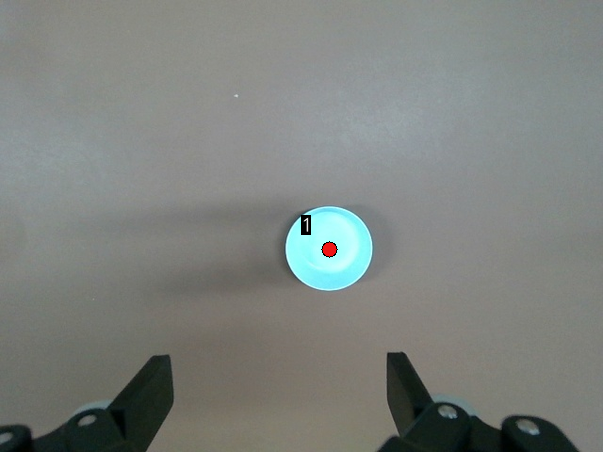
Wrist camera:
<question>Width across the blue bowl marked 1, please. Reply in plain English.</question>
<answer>126 mm or so.</answer>
